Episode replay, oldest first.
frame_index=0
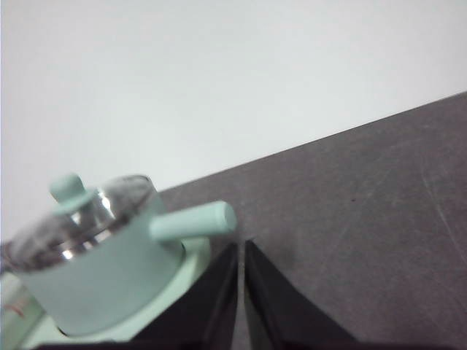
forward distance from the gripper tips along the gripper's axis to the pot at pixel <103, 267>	144 mm
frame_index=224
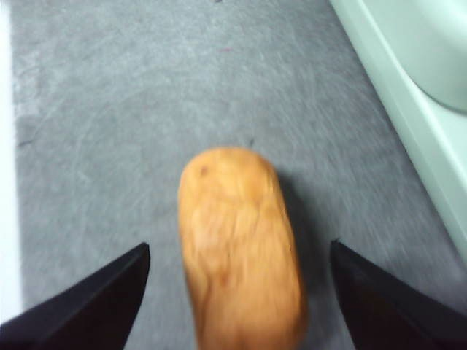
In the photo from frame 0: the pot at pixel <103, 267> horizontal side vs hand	Left
